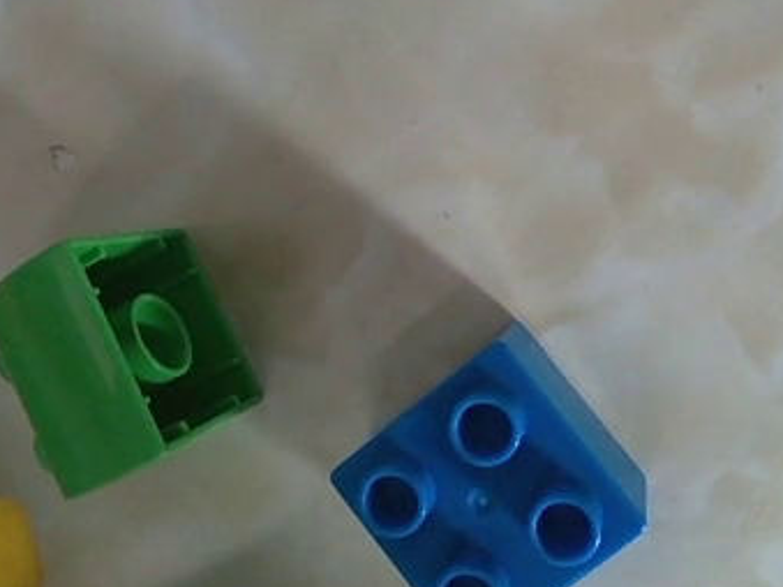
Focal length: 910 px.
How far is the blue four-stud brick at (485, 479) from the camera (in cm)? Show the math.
Real size ≈ 3.1 cm
Endpoints: (420, 397), (570, 585)
Size in the image = √((570 - 420)² + (585 - 397)²) = 241 px
Distance from the camera = focal length · real size / size in the image = 910 · 3.1 / 241 = 11.7 cm
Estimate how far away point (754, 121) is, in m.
0.133
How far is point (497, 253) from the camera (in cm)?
14.0
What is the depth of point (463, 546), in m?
0.120
